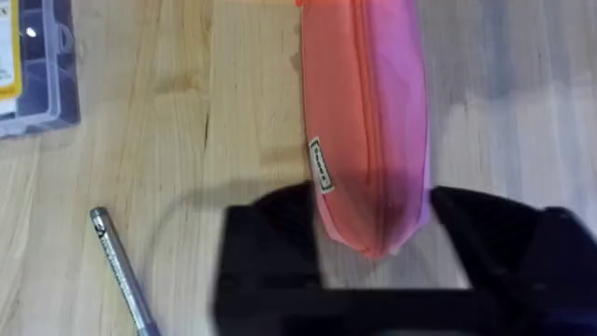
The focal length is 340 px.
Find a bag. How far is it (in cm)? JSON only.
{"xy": [364, 66], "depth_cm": 18.9}
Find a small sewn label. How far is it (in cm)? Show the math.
Pixel: (318, 162)
Edges: (311, 140), (327, 192)
Span in the image = √((327 - 311)² + (192 - 140)²) = 54 px
Physical span ≈ 3.8 cm
Distance from the camera = focal length × physical span / span in the image = 340 × 3.8 / 54 = 23.9 cm
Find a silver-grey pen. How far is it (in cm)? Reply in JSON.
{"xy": [135, 299], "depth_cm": 25.4}
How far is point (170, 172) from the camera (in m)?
0.275
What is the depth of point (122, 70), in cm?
29.2
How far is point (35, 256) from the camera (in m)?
0.268
